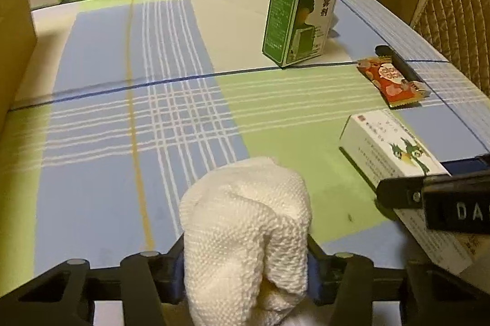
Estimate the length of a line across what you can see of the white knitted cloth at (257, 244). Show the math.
Real size ~ 4.4 cm
Edges: (185, 249), (306, 241)
Size in the image = sqrt((306 - 185)**2 + (249 - 241)**2) = 121 px
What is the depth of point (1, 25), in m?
0.210
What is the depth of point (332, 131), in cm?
25.8
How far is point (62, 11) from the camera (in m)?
0.361
